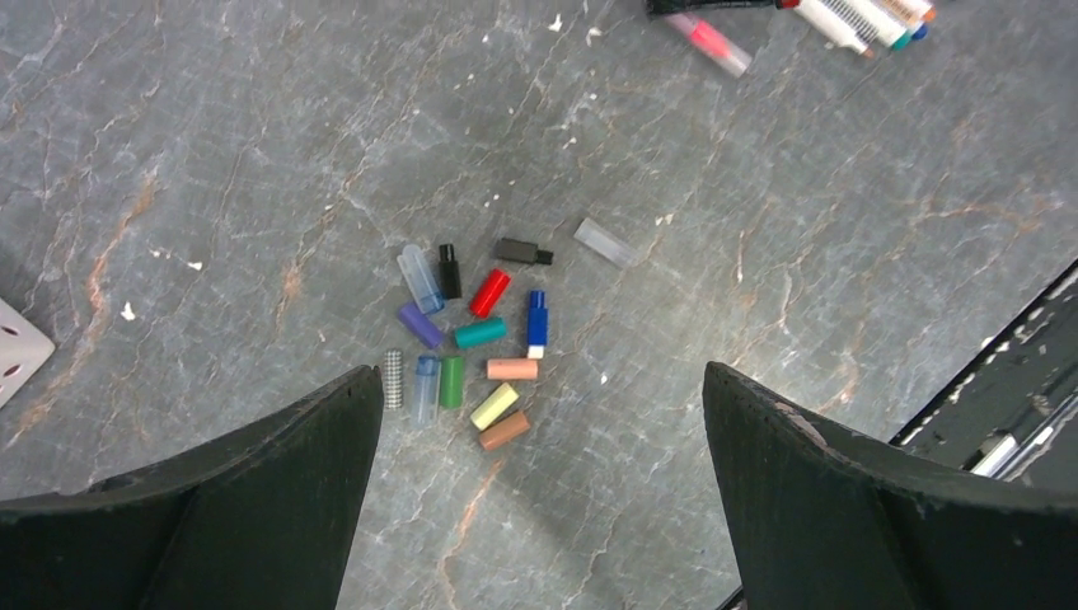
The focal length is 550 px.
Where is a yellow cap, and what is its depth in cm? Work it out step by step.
Location: (504, 397)
Opposite edges: (475, 425), (512, 388)
Size in pixels = sqrt((512 - 475)^2 + (425 - 388)^2) = 52 px
Real size ≈ 3.1 cm
Depth = focal length * real size / size in pixels = 550 * 3.1 / 52 = 32.8 cm
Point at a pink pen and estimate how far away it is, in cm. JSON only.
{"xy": [708, 41], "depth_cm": 35.6}
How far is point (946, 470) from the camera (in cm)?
8.0
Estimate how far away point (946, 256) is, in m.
0.37
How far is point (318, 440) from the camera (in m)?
0.11
